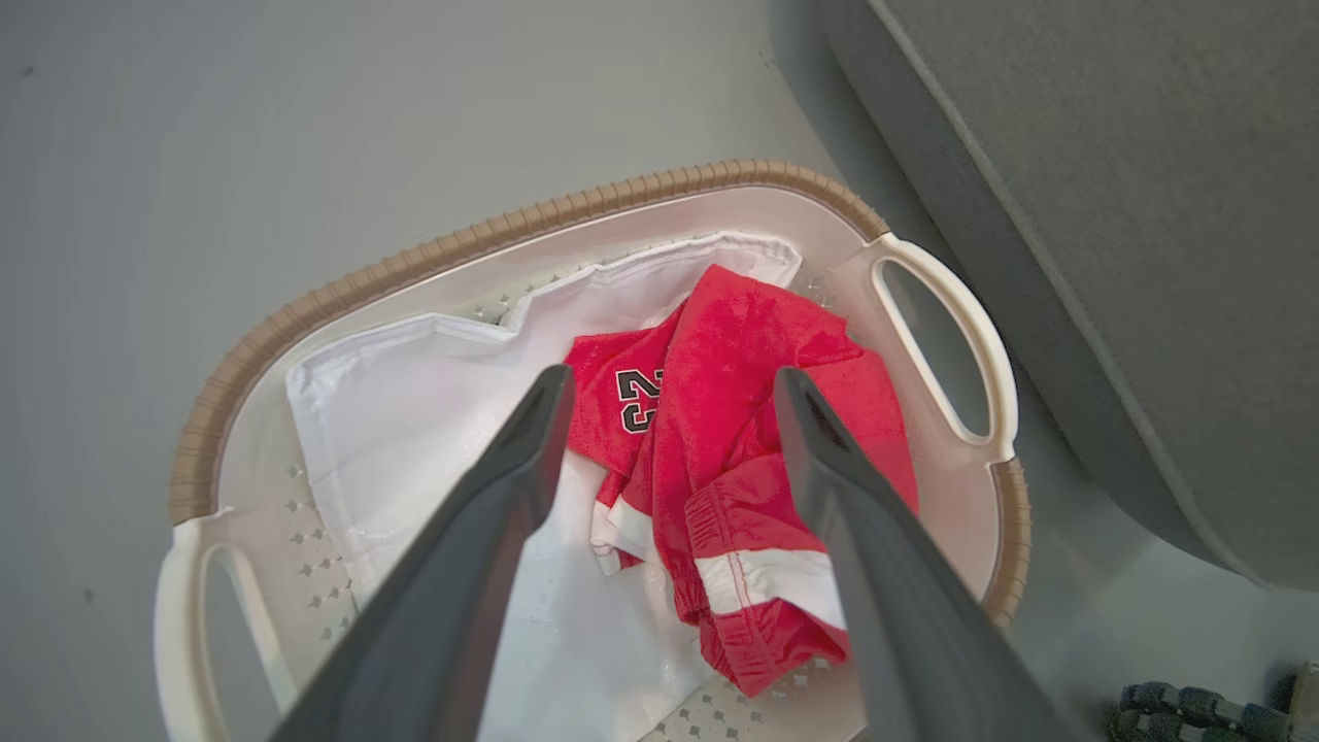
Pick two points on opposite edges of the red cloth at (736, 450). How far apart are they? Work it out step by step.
Actual size ~ 16.3 cm
Endpoints: (680, 306), (817, 654)
Size in the image = sqrt((817 - 680)**2 + (654 - 306)**2) = 374 px
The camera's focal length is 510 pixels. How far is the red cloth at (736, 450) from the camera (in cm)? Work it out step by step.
Distance from the camera = focal length * actual size / size in the image = 510 * 16.3 / 374 = 22.2 cm
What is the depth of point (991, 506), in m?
0.222
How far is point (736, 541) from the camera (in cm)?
20.4
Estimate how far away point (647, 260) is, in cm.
25.6
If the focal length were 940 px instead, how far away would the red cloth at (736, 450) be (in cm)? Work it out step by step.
Distance from the camera = focal length * actual size / size in the image = 940 * 16.3 / 374 = 41.0 cm
